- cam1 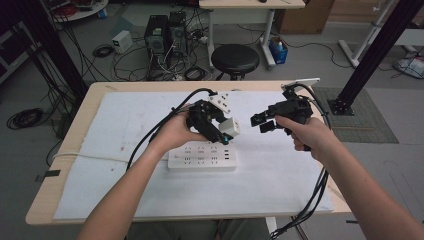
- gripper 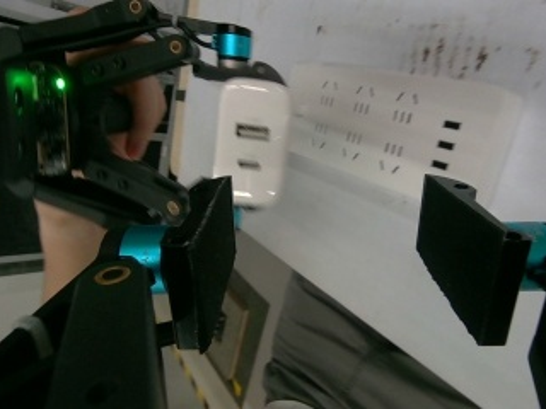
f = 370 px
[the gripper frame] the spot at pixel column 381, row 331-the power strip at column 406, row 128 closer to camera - The power strip at column 406, row 128.
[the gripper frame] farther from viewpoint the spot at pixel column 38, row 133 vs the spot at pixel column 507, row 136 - The spot at pixel column 507, row 136.
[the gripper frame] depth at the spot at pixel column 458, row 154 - 9.6 in.
